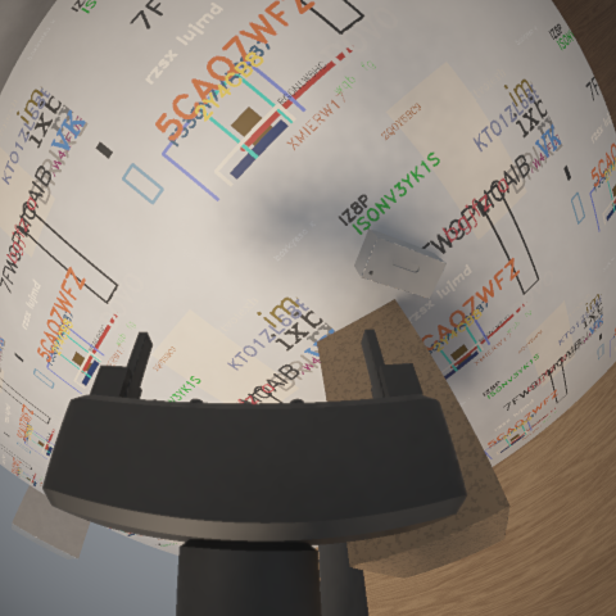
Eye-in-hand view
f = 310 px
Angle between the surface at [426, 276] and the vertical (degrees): 90
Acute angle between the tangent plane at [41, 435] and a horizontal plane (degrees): 0
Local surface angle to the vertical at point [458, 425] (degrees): 0
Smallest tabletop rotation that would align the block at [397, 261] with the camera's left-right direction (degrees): 19
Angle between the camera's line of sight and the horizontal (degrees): 60
